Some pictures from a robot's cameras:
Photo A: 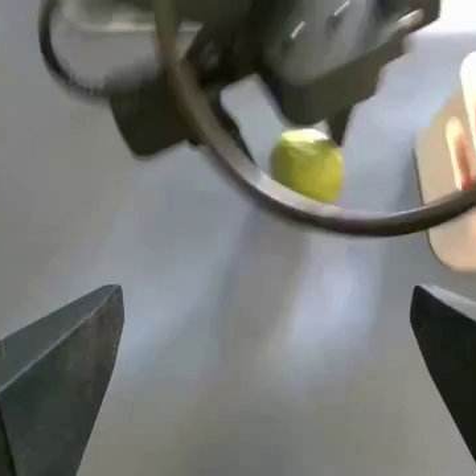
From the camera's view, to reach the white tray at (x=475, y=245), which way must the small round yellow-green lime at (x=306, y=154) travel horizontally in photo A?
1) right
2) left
1) right
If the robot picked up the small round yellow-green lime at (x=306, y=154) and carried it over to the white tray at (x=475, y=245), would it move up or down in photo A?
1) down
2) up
1) down
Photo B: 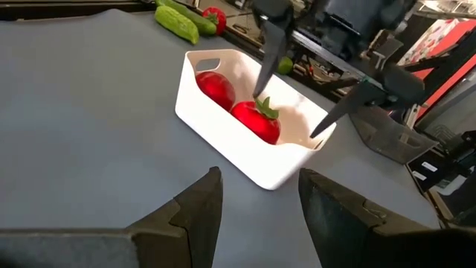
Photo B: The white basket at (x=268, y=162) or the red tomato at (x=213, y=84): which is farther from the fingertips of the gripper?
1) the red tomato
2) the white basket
1) the red tomato
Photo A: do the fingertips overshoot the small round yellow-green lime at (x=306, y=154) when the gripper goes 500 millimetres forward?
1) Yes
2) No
1) Yes
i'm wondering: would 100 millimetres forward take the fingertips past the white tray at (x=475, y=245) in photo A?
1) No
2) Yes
1) No
